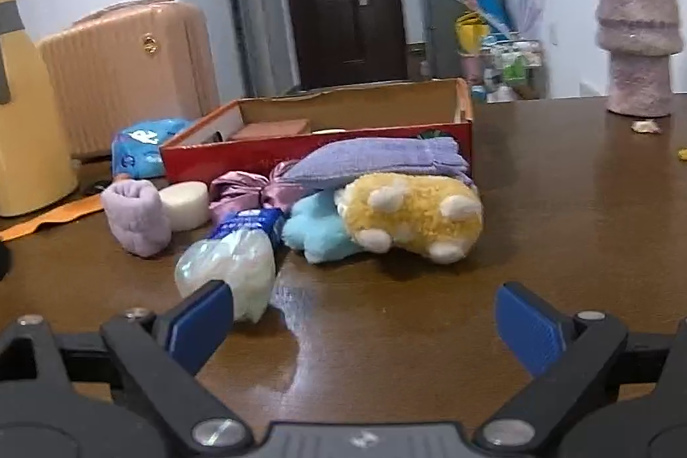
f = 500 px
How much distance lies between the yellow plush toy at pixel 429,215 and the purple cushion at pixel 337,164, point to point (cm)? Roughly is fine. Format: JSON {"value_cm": 9}
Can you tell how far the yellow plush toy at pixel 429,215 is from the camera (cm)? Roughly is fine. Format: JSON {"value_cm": 33}
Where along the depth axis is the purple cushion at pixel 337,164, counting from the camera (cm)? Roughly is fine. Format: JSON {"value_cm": 38}
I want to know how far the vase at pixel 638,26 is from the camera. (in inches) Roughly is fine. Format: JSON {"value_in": 23}
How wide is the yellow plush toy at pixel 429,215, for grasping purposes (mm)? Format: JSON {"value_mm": 51}
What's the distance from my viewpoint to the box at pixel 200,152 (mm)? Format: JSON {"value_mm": 495}
